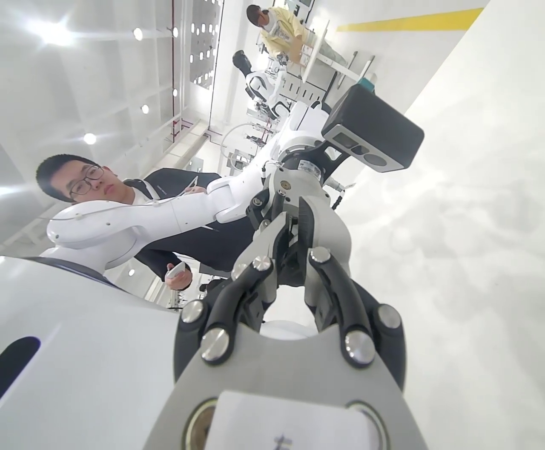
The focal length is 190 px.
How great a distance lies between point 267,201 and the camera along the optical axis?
191 millimetres

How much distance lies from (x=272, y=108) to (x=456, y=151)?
2.564 metres

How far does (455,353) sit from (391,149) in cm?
27.3

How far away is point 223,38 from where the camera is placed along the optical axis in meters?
5.289

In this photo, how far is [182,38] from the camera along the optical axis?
207.48 inches

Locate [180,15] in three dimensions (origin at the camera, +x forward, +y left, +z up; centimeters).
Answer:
(501.4, 287.8, 514.7)

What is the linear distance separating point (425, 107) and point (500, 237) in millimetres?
295

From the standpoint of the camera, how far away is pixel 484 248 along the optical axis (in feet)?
0.780

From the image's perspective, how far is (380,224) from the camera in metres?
0.409

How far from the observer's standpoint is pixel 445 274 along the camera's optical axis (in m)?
0.269

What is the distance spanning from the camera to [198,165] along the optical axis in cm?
611.6

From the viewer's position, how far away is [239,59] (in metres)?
2.381

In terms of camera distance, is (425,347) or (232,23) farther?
(232,23)

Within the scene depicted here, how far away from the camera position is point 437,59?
1.302 meters

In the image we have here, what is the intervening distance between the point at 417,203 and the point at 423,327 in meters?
0.197

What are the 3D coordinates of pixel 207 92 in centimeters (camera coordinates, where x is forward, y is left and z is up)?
(602.7, 261.0, 375.6)

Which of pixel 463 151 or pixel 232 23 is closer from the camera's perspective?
pixel 463 151

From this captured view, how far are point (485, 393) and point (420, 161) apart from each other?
33.7 cm

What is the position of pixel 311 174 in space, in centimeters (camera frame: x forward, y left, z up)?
(21.6, -2.6, 4.1)

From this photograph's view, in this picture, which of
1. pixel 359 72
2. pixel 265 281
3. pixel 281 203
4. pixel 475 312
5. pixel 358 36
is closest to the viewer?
pixel 265 281

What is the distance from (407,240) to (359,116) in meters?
0.290

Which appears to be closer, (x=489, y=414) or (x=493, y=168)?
(x=489, y=414)

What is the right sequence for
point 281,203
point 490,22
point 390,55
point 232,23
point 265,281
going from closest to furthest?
point 265,281 < point 281,203 < point 490,22 < point 390,55 < point 232,23
